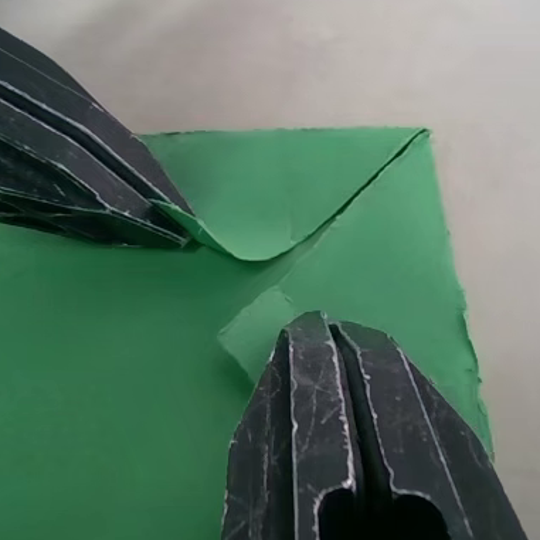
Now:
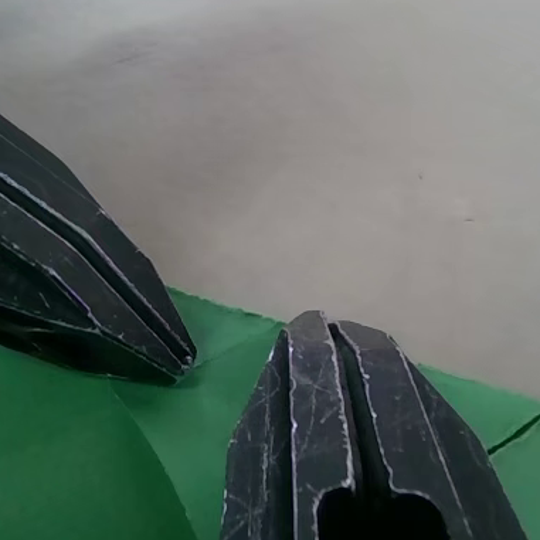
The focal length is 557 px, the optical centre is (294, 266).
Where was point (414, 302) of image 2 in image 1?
[330, 110]
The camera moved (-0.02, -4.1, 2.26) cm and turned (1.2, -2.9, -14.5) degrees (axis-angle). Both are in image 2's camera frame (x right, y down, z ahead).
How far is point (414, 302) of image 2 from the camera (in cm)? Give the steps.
Same point in image 1: (330, 110)
Lens distortion: small
With the camera's turn undone = (330, 110) rotated by (-1.2, 2.9, 14.5) degrees = (394, 139)
Parallax in y = 139 - 302 = -163 px
Pixels from centre = 139 - 266 = -127 px
Depth = (focal length × move down - pixels from centre × move ahead) / parallax = (557 × (-4.1) - (-127) × 2.26) / (-163) = (-2283.7 - (-287.02)) / (-163) = -1996.68 / (-163) = 12.2 cm
